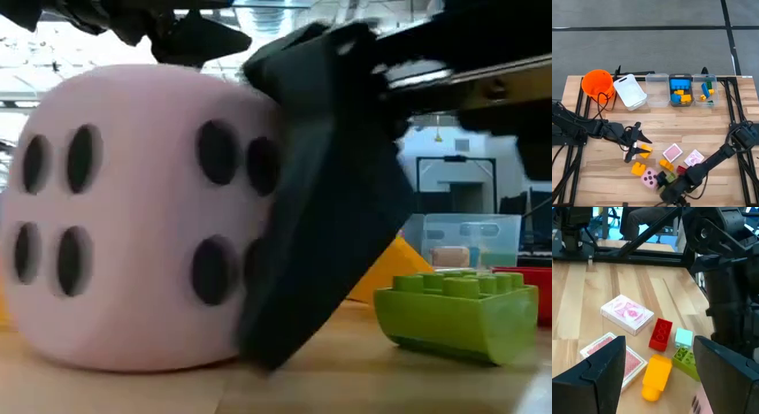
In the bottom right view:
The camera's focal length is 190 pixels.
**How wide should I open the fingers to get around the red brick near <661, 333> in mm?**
About 32 mm

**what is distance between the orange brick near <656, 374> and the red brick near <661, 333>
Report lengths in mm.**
About 102 mm

